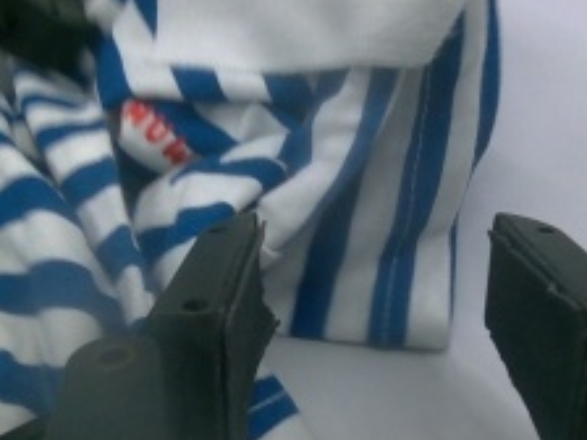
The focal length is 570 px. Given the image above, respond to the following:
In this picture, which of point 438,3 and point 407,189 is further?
point 407,189

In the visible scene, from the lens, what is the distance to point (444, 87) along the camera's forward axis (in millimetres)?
128

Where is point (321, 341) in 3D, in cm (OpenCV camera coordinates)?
(0.7, 2.9, 13.5)

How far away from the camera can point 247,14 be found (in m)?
0.13

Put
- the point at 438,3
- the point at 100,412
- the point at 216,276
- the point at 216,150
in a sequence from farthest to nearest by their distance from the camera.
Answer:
1. the point at 216,150
2. the point at 438,3
3. the point at 216,276
4. the point at 100,412

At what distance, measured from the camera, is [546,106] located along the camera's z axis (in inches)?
6.73

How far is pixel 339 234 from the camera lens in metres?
0.14

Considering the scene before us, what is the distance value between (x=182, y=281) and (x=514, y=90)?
0.14 metres

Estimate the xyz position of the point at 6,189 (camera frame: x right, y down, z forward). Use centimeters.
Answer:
(-6.8, -0.7, 13.8)

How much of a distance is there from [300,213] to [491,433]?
61 millimetres

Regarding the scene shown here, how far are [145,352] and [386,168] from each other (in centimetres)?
8.3

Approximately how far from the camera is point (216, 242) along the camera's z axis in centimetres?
9.1

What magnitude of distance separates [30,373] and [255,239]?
5.6 cm

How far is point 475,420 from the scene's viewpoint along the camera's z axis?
0.12 metres

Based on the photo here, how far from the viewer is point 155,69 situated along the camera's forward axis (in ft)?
0.45

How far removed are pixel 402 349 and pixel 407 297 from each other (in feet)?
0.04

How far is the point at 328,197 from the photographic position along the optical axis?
120 mm

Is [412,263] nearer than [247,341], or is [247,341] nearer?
[247,341]

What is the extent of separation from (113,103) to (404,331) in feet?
0.29

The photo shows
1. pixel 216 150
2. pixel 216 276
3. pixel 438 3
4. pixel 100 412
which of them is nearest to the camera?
pixel 100 412

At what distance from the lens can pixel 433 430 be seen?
119 millimetres

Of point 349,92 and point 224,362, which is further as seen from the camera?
point 349,92

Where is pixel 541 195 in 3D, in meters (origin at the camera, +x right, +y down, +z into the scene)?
(0.068, -0.007, 0.152)
